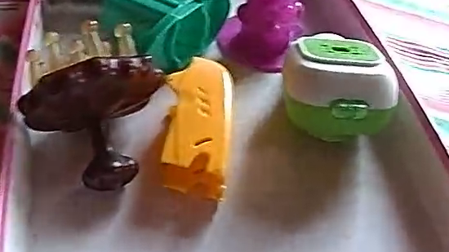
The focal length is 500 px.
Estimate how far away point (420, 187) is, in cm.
21.6
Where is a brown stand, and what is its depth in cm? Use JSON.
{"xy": [101, 111], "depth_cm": 20.6}
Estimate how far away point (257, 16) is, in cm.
26.8
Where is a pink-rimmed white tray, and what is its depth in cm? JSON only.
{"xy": [427, 135], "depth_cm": 21.3}
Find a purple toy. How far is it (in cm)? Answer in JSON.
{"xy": [268, 19], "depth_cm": 26.6}
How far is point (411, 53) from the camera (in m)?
0.304
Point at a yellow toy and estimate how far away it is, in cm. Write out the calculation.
Location: (197, 135)
Edges: (167, 125), (231, 131)
Size in pixels = sqrt((231 - 167)**2 + (131 - 125)**2) = 64 px
True size ~ 2.7 cm
Distance from the camera = focal length * true size / size in pixels = 500 * 2.7 / 64 = 21.1 cm
